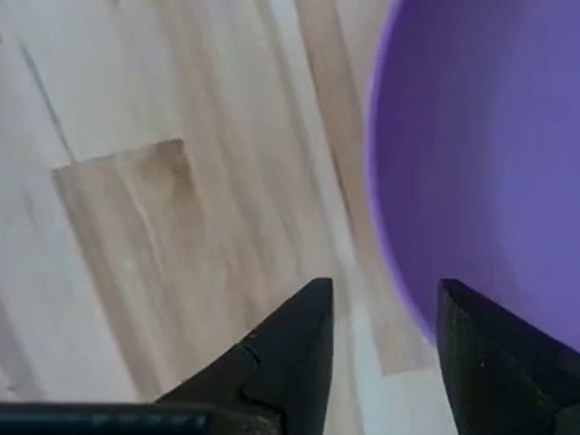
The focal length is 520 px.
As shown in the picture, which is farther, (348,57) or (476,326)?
(348,57)

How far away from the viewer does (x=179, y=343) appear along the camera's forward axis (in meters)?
0.189

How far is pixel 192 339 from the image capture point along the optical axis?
0.188 m

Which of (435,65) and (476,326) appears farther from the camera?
(435,65)

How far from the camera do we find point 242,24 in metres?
0.160

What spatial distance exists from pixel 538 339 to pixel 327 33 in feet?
0.378

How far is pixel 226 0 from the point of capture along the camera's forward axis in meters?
0.158

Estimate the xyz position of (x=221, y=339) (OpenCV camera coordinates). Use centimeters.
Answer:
(-2.4, 4.3, 18.8)

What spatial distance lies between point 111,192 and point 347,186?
7.7 cm

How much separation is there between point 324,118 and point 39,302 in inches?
4.57

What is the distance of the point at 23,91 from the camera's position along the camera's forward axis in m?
0.169

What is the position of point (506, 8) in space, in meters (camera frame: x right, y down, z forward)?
(0.066, -0.063, 0.151)

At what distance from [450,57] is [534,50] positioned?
2.9 cm

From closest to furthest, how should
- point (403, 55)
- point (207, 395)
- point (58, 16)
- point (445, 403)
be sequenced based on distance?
point (207, 395) < point (403, 55) < point (58, 16) < point (445, 403)

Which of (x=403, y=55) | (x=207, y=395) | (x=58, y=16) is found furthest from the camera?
(x=58, y=16)

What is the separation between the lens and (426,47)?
145 millimetres

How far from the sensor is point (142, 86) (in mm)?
167

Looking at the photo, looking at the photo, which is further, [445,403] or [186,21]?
[445,403]

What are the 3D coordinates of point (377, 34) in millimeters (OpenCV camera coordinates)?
(27, -56, 157)

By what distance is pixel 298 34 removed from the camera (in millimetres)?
159

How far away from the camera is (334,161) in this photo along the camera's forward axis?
0.553 ft

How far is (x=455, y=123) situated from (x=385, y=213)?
0.127ft
